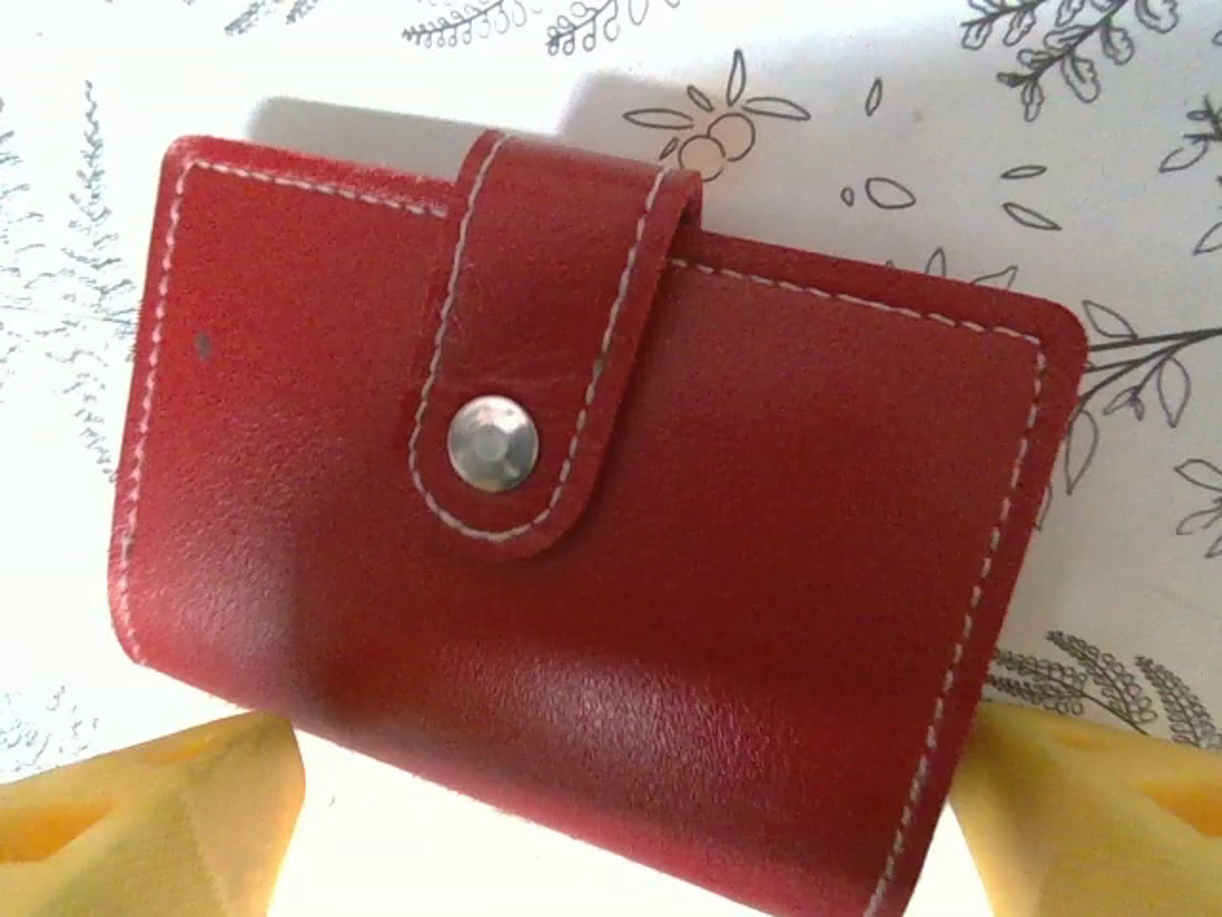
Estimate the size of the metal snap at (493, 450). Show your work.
Physical size ≈ 1.0 cm
Edges: (493, 396), (493, 493)
Size in the image = 493 − 396 = 97 px
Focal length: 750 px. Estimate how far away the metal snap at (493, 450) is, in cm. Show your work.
Distance = focal length × physical size ÷ size in the image = 750 × 1.0 ÷ 97 = 7.7 cm
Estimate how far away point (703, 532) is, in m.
0.07
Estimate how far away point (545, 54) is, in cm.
8.4
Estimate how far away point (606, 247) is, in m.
0.07
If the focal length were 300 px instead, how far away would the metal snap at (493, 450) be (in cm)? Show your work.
Distance = focal length × physical size ÷ size in the image = 300 × 1.0 ÷ 97 = 3.1 cm
